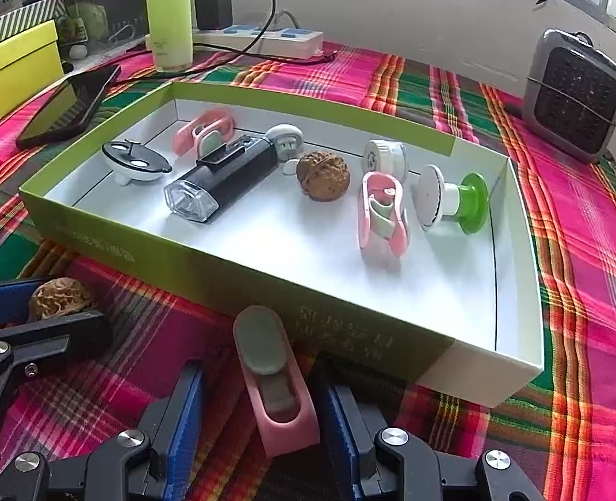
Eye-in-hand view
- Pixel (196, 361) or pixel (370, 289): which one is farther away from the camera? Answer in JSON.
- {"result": "pixel (370, 289)"}
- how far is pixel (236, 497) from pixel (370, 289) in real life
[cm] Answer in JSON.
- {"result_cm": 10.2}
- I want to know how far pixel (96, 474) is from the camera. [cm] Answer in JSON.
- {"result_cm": 5.4}
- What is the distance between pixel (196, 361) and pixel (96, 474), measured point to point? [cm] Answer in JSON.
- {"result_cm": 5.8}
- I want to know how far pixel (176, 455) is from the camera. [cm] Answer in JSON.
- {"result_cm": 6.8}
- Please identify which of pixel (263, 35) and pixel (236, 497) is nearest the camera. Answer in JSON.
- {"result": "pixel (236, 497)"}
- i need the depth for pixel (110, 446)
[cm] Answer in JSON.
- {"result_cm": 6.3}
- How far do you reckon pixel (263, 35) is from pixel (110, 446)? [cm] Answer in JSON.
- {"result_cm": 46.1}
